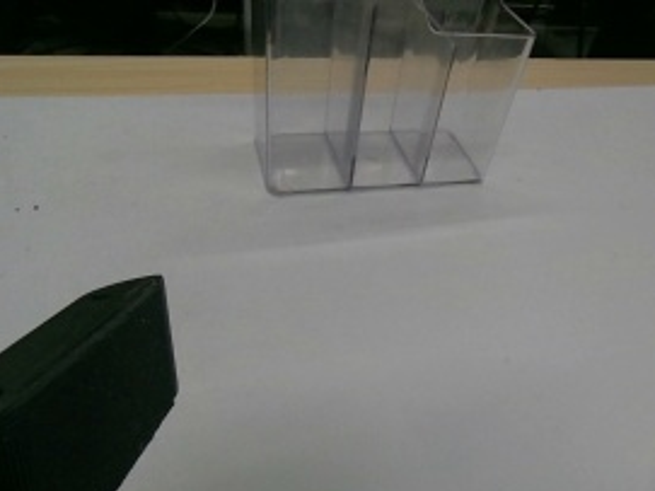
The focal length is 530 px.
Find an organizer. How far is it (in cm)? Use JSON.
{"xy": [390, 76], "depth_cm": 24.2}
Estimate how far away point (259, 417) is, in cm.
18.7
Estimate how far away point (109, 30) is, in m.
1.352
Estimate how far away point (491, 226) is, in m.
0.287
